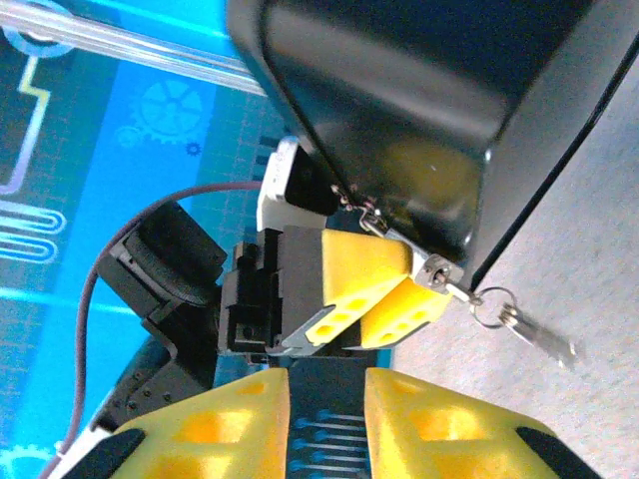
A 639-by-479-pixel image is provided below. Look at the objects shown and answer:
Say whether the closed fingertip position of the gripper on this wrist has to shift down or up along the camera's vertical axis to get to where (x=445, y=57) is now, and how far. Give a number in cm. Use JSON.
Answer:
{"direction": "up", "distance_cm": 7.5}

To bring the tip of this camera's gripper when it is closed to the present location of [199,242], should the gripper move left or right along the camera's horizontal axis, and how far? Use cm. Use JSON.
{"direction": "left", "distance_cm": 8.9}

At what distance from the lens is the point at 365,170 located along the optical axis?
0.15m

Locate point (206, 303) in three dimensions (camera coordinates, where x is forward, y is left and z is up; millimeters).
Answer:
(271, 80, -42)

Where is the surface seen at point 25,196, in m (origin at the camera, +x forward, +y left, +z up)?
(0.681, 0.520, 0.084)

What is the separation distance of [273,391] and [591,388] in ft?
1.11

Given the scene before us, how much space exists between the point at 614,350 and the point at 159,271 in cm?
34.3

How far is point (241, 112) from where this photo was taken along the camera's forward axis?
0.81 meters

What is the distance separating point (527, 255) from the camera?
0.41 meters

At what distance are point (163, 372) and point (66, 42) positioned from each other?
2.580ft

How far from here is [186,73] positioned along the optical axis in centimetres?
79.2

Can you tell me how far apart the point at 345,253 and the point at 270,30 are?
0.09 m

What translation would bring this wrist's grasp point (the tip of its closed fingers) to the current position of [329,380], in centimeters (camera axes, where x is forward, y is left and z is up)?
(65.9, -1.6, -23.0)

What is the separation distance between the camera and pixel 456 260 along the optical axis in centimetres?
17.3

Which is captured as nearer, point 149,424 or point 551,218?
point 149,424

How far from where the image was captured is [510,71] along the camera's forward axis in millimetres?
81

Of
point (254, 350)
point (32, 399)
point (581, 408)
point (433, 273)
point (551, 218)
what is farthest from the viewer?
point (32, 399)

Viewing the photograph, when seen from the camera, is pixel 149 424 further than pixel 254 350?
No

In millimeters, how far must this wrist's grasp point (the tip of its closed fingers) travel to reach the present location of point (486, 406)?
37

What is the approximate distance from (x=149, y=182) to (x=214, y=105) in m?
0.21

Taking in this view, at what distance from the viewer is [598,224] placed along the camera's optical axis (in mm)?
335

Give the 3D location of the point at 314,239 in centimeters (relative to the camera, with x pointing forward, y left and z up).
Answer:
(18.3, 0.3, 0.2)

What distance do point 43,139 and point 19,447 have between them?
524 mm

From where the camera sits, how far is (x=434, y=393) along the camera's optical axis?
0.247ft

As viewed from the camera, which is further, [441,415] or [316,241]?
[316,241]

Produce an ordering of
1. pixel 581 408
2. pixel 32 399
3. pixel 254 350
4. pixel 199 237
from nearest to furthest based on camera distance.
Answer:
pixel 254 350, pixel 199 237, pixel 581 408, pixel 32 399

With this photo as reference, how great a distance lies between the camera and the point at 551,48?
8.0 centimetres
